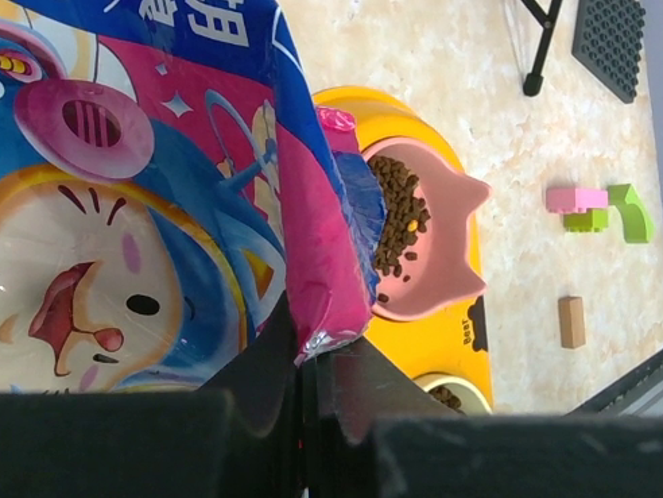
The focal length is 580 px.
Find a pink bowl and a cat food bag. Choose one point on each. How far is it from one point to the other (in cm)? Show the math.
Pink bowl: at (444, 284), depth ≈ 43.5 cm
Cat food bag: at (39, 186), depth ≈ 17.7 cm
Difference in the image plane ≈ 19.0 cm
Depth difference = 43.5 - 17.7 = 25.8 cm
Total distance = √(difference in the image plane² + depth difference²) = √(19.0² + 25.8²) = 32.0 cm
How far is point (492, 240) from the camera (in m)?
0.54
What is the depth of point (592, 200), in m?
0.59
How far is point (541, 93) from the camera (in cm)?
59.5
